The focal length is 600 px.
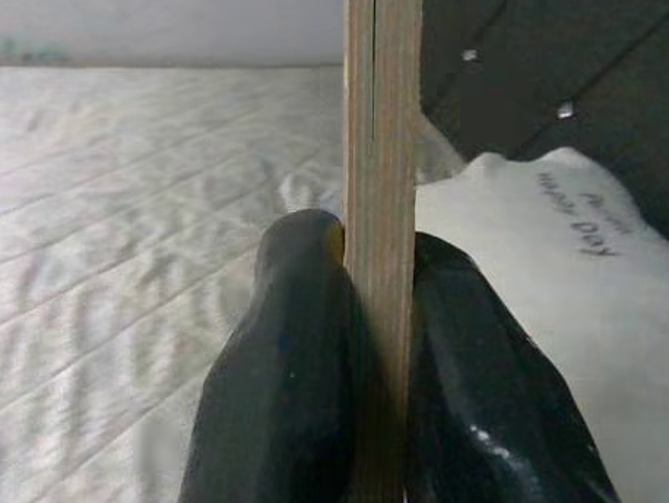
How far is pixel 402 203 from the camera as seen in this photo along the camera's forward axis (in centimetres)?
7.6

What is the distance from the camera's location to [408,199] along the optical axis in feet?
0.249

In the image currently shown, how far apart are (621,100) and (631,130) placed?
3.8 centimetres

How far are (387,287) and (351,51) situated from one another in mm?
32

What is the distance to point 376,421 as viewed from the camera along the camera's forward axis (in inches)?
3.13

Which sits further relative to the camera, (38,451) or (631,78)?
(631,78)

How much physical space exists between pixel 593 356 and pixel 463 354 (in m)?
0.394

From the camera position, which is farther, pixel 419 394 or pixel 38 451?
pixel 38 451

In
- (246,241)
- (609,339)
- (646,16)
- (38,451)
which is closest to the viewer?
(609,339)

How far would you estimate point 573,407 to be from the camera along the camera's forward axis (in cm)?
6.7

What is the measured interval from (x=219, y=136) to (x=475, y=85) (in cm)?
43.9

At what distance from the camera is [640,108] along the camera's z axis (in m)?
0.633

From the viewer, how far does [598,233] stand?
530 millimetres

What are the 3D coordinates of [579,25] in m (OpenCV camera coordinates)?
(0.297, -0.274, 0.713)

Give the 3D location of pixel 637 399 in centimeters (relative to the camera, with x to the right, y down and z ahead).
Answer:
(19.4, 9.5, 39.2)

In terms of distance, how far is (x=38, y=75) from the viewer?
118.0 cm

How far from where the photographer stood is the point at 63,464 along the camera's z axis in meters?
0.497

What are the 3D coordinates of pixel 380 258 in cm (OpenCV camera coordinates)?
(0.6, 0.1, 7.7)

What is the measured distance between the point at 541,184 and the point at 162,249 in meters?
0.455

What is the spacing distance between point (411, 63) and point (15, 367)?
23.74 inches

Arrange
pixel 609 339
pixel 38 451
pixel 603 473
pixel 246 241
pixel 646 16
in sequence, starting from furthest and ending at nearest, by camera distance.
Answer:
pixel 246 241, pixel 646 16, pixel 38 451, pixel 609 339, pixel 603 473

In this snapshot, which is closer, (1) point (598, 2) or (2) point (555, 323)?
(2) point (555, 323)

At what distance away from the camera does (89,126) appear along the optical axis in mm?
1012
